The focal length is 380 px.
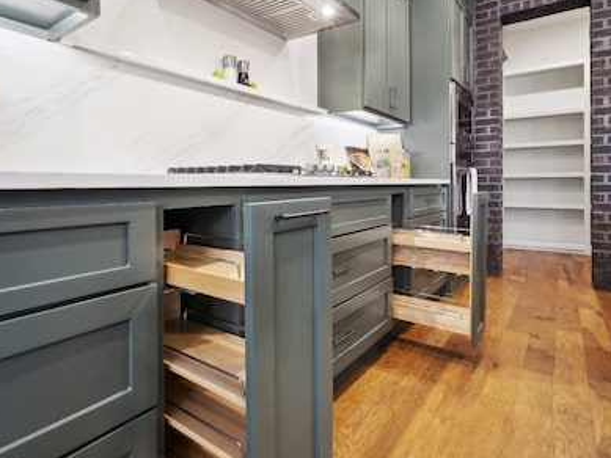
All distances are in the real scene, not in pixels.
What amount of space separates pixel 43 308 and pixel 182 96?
1110 millimetres

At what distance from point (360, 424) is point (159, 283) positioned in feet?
3.18

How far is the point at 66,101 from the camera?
121 centimetres

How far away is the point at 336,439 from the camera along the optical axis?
137 centimetres

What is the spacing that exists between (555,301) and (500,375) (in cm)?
146

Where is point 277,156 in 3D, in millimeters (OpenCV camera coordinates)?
(-155, -420, 2079)

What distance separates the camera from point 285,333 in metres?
0.83

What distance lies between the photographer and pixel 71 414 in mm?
759

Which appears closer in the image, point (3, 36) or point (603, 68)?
point (3, 36)

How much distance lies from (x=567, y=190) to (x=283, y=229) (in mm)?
5284

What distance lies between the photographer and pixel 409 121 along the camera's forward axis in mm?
2898

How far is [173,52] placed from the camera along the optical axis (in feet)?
5.03

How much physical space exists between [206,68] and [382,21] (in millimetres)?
1433

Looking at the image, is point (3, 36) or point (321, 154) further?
point (321, 154)

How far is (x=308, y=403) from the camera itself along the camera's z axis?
914mm

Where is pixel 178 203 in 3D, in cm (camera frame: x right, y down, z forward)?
(-31, -7, 92)

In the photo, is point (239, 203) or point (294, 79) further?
point (294, 79)

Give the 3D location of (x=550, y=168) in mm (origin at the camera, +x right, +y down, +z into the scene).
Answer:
(3254, -827, 4865)

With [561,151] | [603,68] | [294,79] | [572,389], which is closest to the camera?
[572,389]

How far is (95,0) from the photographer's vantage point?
0.99 metres

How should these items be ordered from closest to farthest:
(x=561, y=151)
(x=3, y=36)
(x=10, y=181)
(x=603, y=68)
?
(x=10, y=181) → (x=3, y=36) → (x=603, y=68) → (x=561, y=151)

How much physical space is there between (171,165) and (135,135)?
186 millimetres

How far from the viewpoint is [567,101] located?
15.1ft
